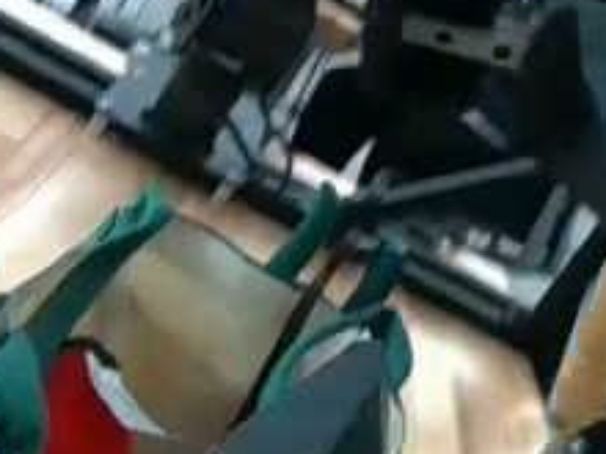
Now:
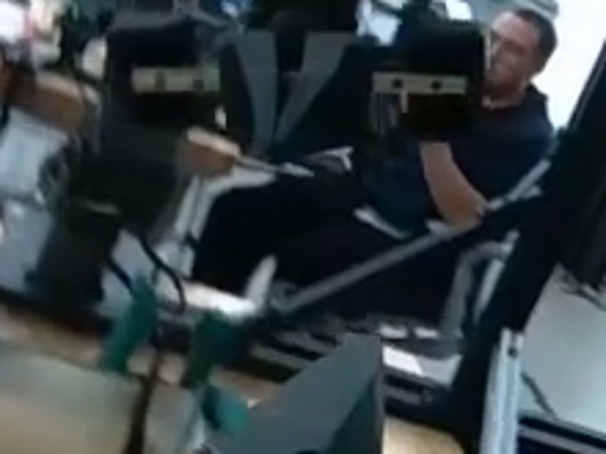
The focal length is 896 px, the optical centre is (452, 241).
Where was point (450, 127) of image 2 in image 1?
moved
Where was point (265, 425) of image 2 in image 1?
on the gripper
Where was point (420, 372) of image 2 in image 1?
[504, 289]
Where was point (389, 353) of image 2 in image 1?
[476, 263]
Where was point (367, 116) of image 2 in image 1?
moved
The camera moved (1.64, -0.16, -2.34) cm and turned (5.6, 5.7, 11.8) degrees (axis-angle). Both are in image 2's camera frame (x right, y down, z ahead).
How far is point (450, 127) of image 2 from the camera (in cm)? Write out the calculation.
Same point in image 1: it moved, so can't triangulate
Depth ~ 47.0 cm
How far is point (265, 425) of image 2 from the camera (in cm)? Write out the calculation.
Same point in image 1: it moves with the camera, so can't triangulate
Depth ~ 8.1 cm
